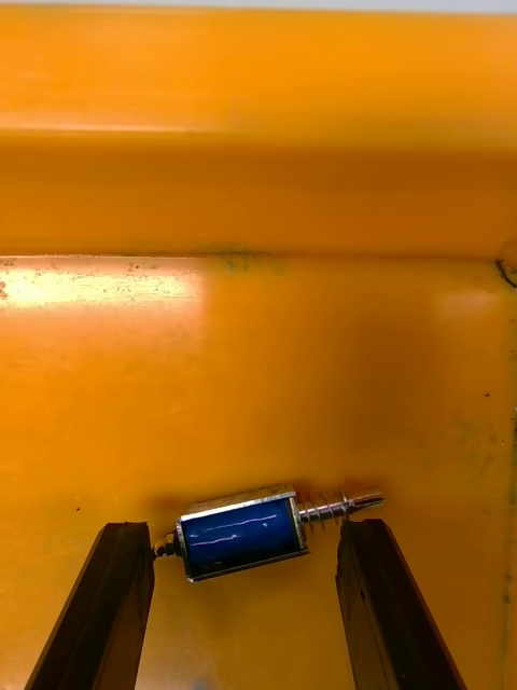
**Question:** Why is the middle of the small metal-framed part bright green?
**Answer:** The middle of that part is blue, not green.

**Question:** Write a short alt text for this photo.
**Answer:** A small metal-framed part with a spring on its rod lies between two dark gripper fingers.

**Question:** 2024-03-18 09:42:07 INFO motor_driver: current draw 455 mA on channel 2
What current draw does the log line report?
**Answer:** 455 mA

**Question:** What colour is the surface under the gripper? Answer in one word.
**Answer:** Orange

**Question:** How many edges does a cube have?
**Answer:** 12 edges

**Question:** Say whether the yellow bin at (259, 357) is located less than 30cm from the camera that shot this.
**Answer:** Yes.

